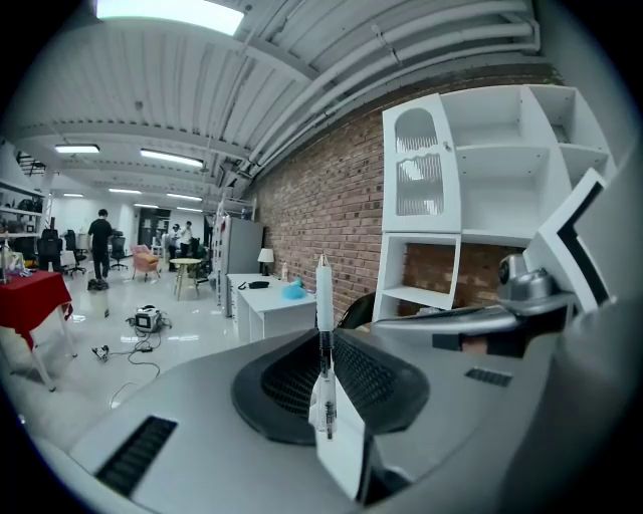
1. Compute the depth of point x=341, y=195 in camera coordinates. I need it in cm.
~120.6 cm.
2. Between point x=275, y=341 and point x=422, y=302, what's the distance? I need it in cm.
~57.5 cm.
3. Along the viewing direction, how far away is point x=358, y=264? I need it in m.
~1.068 m.
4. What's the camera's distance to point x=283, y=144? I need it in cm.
~171.3 cm.
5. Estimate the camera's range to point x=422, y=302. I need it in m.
~0.487 m.
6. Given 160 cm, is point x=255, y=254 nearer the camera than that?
No.
